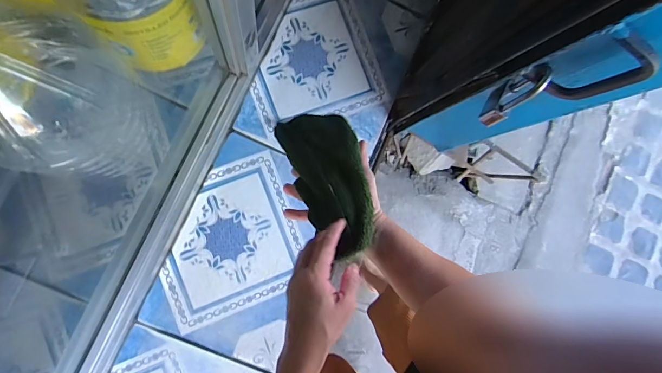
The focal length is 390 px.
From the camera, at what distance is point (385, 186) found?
4.245ft

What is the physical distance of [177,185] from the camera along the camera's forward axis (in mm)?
681

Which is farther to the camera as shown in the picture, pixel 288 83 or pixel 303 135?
pixel 288 83

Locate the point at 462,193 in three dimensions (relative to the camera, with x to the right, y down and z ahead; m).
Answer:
(0.470, 0.026, 1.383)

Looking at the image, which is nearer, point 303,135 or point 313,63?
point 303,135

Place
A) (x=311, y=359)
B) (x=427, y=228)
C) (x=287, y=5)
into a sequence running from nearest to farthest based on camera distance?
(x=311, y=359)
(x=287, y=5)
(x=427, y=228)

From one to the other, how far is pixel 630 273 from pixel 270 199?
55.73 inches

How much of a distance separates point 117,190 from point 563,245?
1.416 meters

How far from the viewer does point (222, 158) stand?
76.2 centimetres

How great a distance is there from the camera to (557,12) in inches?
14.12

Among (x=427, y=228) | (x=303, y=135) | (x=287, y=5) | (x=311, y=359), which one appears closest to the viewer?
(x=311, y=359)

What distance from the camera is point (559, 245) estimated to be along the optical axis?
138.6 centimetres

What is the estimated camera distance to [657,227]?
1459 millimetres

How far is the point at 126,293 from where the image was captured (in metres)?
0.672

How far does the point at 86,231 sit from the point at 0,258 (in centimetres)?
14.7

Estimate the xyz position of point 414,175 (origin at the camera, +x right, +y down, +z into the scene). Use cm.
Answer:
(29.3, -3.9, 136.2)

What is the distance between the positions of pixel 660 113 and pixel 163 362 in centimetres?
192.5

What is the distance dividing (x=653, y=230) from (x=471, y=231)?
0.719m

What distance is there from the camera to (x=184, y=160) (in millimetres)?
688

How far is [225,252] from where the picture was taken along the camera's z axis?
0.751 metres

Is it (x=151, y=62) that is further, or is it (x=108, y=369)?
(x=108, y=369)

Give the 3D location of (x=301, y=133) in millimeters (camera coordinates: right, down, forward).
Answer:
(-42, -75, 547)

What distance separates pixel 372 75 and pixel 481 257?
0.828m
